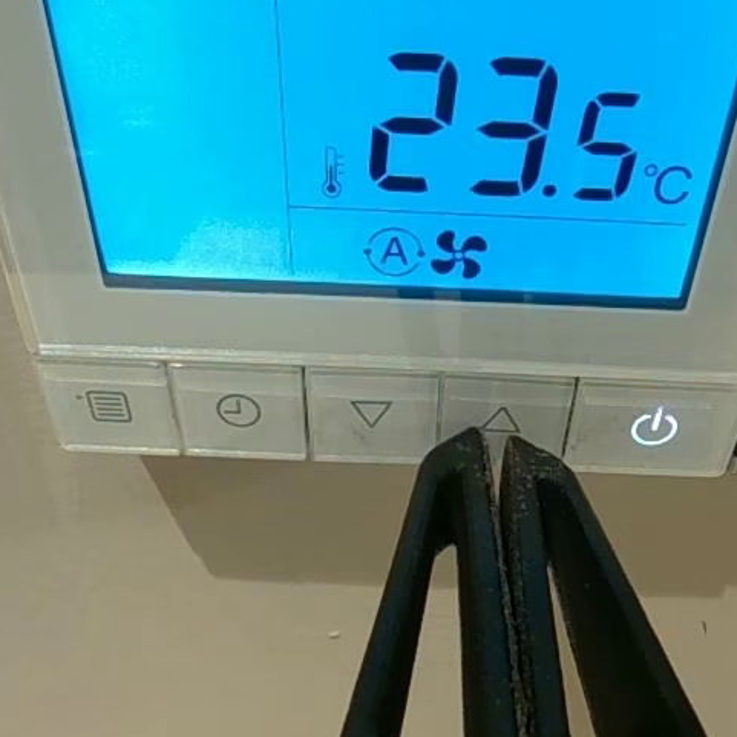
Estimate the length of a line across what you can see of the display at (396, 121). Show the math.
Physical span ≈ 6.5 cm
Opposite edges: (71, 121), (733, 121)
Span in pixels = 733 - 71 = 662 px
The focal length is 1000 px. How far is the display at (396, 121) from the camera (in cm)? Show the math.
Depth = focal length × physical span / span in pixels = 1000 × 6.5 / 662 = 9.8 cm
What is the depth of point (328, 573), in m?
0.172
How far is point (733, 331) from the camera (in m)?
0.113
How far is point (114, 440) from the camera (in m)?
0.126
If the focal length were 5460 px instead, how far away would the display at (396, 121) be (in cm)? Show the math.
Depth = focal length × physical span / span in pixels = 5460 × 6.5 / 662 = 53.6 cm
